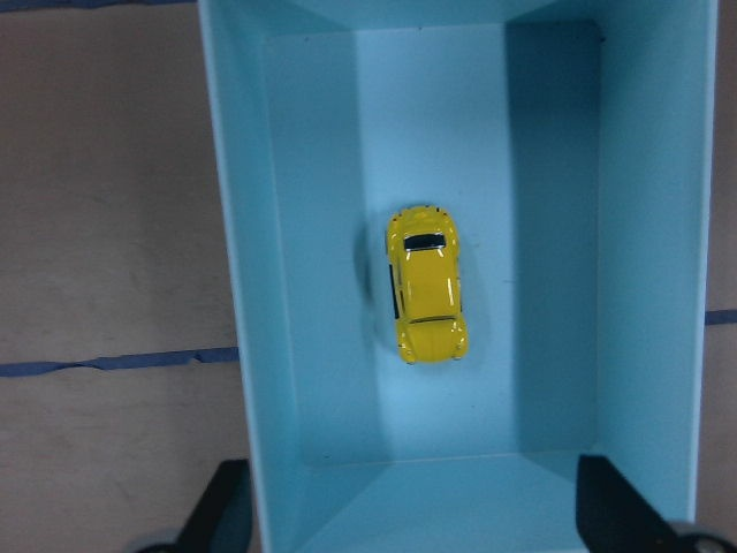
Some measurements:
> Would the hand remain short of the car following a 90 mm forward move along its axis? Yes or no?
Yes.
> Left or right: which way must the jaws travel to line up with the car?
I'd say right.
